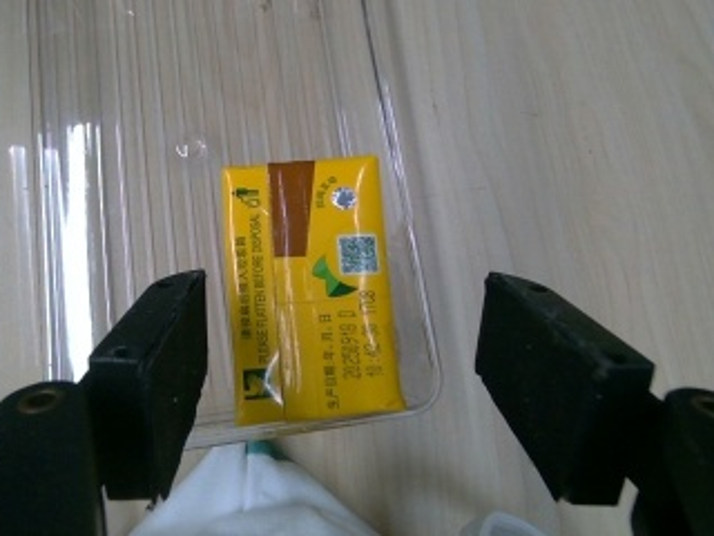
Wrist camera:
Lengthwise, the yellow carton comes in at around 62 millimeters.
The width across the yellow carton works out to 37 millimeters.
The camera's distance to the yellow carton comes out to 115 millimeters.
